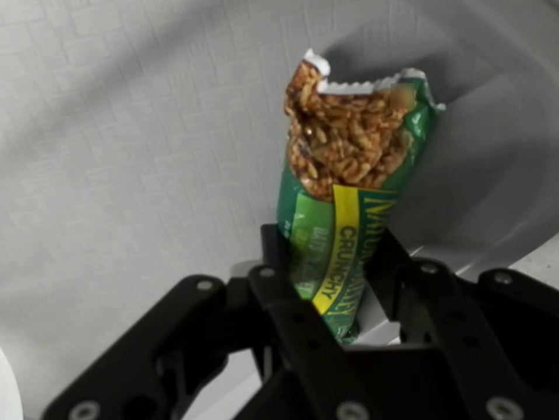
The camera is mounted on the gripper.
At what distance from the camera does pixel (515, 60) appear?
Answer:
~0.127m
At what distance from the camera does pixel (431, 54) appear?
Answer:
~0.134m
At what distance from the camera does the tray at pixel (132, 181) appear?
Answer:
~0.171m
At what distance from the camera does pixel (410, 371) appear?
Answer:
~0.090m
